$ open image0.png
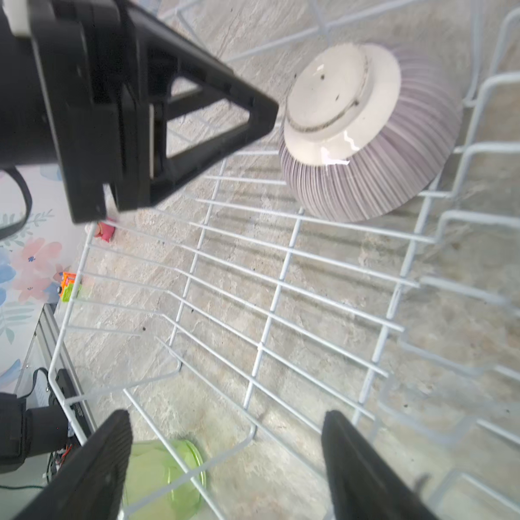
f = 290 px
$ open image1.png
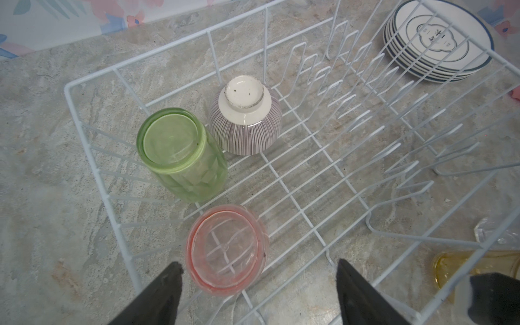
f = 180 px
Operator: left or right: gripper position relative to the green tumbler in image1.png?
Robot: Right
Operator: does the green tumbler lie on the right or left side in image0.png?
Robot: Left
